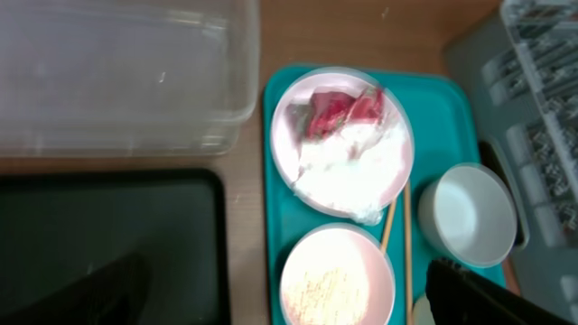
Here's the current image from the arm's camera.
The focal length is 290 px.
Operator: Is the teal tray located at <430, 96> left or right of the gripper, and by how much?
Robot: right 20.9 centimeters
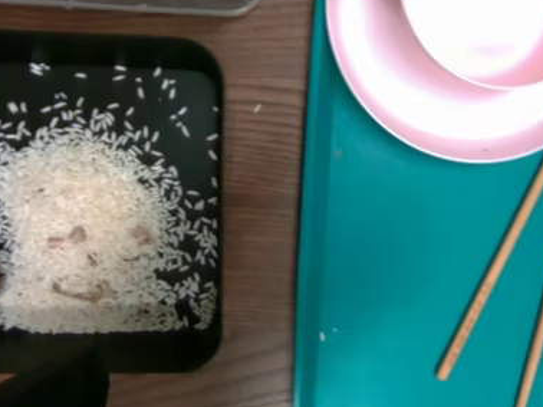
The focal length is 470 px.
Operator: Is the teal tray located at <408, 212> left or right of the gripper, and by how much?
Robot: right 5.1 centimeters
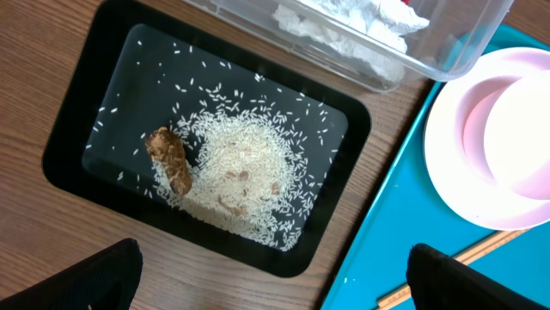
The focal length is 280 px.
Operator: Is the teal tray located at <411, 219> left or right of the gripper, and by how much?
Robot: right 15.1 centimeters
